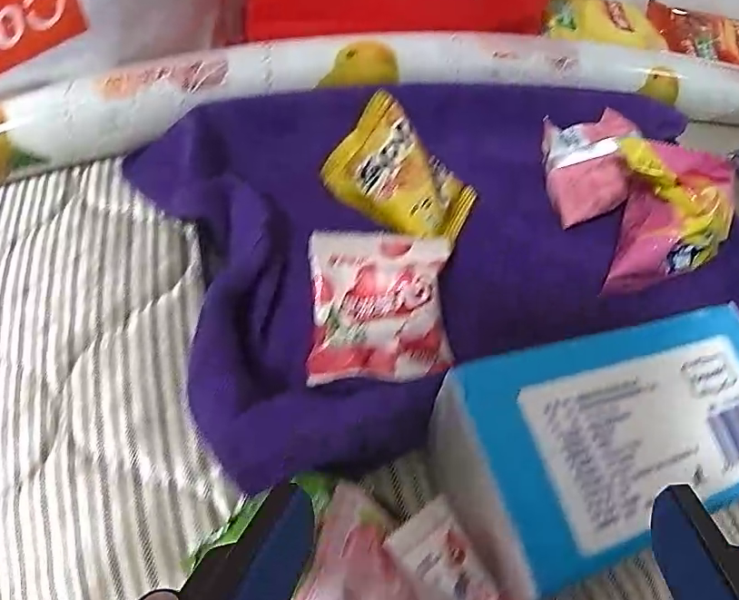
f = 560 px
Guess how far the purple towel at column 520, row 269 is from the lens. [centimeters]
30.0 centimeters.

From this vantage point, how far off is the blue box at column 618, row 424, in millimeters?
188 millimeters.

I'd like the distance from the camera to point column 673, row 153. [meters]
0.281 meters.

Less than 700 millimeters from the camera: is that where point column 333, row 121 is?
Yes.

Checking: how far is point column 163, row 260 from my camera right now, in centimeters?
28.9 centimeters.

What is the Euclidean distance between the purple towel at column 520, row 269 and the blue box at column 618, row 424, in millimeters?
129 millimeters.

